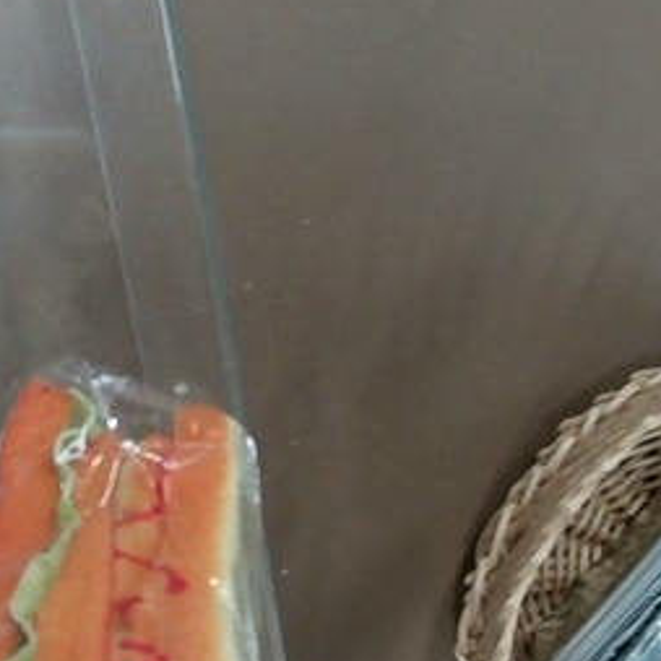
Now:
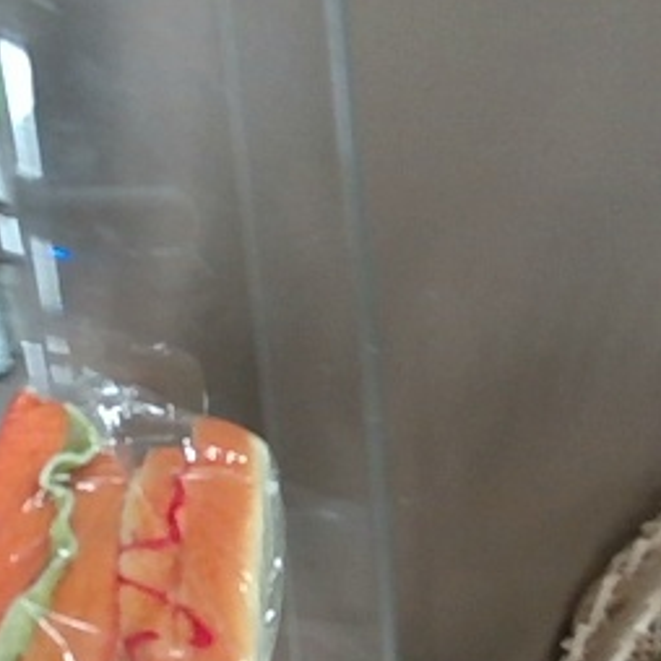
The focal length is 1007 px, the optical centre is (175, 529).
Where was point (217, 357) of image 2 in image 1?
[81, 306]
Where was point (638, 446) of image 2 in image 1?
[528, 369]
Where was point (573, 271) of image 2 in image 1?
[450, 190]
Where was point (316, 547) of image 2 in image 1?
hidden
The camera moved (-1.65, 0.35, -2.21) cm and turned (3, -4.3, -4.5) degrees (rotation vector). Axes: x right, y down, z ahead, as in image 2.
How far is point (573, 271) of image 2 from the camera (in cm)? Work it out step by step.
Match in image 1: (450, 190)
Lens distortion: small
Corrected for the turn = (450, 190) rotated by (-3, 4.3, 4.5) degrees = (552, 266)
Shift in x = 552 - 573 = -21 px
Pixels from centre = 552 - 175 = 377 px
Depth = (focal length * move right - pixels from centre * move ahead) / shift = (1007 * (-1.65) - 377 * (-2.21)) / (-21) = (-1661.55 - (-833.17)) / (-21) = -828.38 / (-21) = 39.4 cm
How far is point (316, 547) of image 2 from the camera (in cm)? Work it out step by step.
Match in image 1: hidden, so can't triangulate
Depth by eye ≈ 41.2 cm
